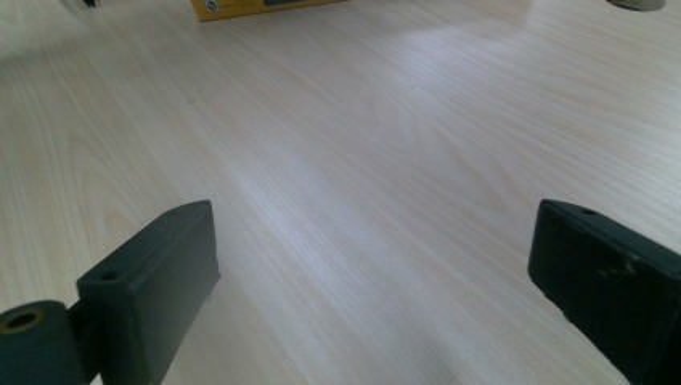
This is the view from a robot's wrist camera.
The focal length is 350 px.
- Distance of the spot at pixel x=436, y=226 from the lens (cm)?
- about 18 centimeters
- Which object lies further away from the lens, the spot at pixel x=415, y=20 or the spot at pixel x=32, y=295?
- the spot at pixel x=415, y=20
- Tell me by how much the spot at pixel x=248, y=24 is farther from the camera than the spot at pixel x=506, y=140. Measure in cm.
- about 10 centimeters
